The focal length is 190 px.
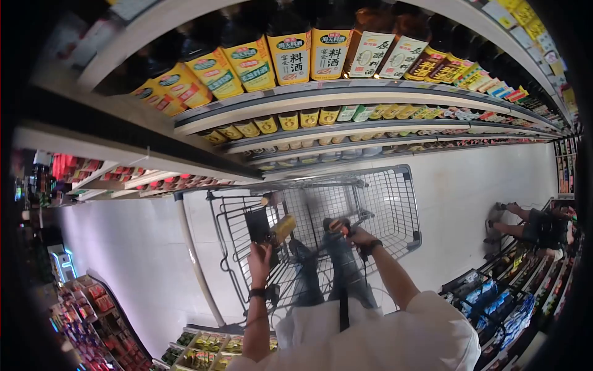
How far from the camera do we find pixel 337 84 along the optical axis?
0.360 m

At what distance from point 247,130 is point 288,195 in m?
0.493

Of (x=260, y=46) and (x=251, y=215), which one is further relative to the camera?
(x=251, y=215)

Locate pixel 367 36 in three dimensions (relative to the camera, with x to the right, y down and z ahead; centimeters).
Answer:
(10.7, -23.5, 22.0)

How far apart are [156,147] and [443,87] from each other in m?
1.085

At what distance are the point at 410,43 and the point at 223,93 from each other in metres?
0.368

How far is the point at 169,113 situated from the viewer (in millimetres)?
345

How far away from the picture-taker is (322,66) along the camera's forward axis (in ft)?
0.991

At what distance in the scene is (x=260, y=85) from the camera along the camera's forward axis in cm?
33.1

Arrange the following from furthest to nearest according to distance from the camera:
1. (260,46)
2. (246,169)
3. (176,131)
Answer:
(246,169)
(176,131)
(260,46)

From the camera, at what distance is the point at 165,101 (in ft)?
0.957

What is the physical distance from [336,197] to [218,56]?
1559 millimetres

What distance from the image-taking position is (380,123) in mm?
689

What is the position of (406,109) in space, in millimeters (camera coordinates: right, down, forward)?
(369, -260, 550)

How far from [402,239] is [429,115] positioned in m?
0.575

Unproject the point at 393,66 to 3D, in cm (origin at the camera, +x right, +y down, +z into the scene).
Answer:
(19.1, -24.0, 29.8)

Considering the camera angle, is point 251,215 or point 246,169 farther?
point 246,169

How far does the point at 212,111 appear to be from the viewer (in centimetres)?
37.3

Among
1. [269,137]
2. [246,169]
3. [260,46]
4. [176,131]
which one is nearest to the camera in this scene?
[260,46]

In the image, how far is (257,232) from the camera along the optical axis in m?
0.725

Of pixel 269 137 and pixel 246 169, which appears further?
pixel 246 169

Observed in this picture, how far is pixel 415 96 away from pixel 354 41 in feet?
0.966

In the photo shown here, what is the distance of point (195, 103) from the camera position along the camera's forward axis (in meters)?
0.338
